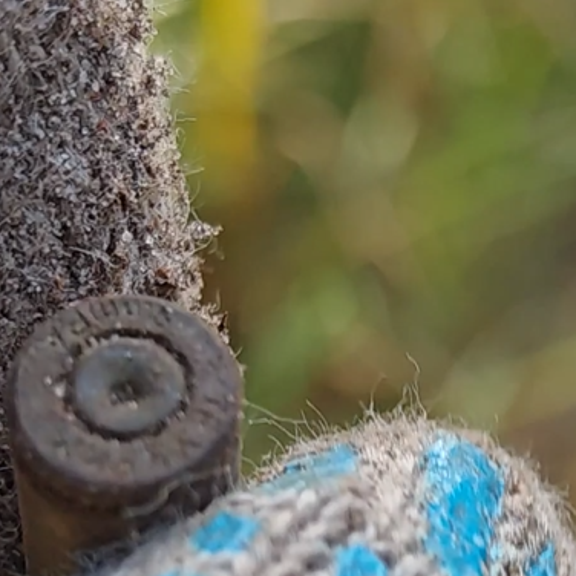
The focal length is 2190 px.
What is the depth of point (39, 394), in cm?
9.9
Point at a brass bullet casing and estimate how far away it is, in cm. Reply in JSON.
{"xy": [118, 428], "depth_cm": 9.8}
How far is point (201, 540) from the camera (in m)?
0.099
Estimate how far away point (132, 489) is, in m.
0.098
